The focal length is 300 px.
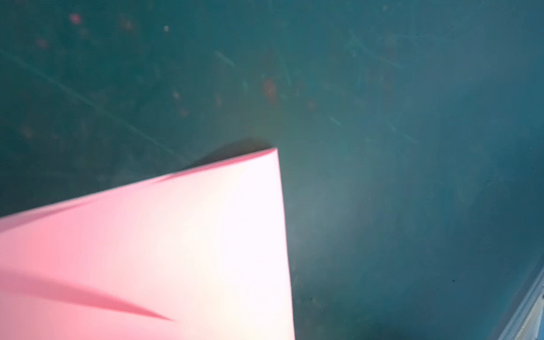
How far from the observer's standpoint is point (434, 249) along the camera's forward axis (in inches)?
7.83

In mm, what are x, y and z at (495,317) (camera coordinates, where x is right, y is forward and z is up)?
(218, 336, -141)

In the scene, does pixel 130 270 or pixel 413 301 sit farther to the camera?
pixel 413 301

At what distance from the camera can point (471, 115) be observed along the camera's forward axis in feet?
0.677

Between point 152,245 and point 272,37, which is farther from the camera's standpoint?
point 272,37

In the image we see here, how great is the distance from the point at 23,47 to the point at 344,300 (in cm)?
13.7

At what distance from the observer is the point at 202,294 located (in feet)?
0.265

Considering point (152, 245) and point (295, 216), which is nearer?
point (152, 245)

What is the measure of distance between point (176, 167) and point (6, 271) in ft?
0.138

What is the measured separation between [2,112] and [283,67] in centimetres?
7.3

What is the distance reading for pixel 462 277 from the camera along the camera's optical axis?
9.47 inches

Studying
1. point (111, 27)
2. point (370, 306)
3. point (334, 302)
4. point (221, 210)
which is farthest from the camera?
point (370, 306)

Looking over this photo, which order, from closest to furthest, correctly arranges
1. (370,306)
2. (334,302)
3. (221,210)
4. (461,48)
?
(221,210) < (334,302) < (370,306) < (461,48)

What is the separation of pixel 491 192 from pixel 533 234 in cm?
18.8

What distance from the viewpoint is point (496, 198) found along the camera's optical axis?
0.266 meters

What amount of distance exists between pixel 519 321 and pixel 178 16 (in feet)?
1.575

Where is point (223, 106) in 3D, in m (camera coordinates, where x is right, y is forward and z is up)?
(-0.014, 0.083, 0.016)

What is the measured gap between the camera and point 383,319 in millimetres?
164

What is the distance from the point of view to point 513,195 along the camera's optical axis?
30.0cm

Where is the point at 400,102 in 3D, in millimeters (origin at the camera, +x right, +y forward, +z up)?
(52, 149, 25)

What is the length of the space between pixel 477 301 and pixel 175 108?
30.7cm

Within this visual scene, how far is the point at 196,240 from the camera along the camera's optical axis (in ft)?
0.256

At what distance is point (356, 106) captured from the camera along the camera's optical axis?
126mm
